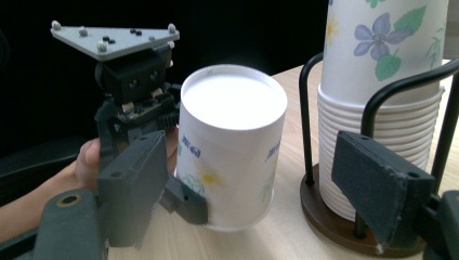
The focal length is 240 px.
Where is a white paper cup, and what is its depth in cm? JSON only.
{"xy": [233, 107], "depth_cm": 11.7}
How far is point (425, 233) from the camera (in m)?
0.06
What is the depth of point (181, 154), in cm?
13.3
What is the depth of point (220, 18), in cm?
80.1
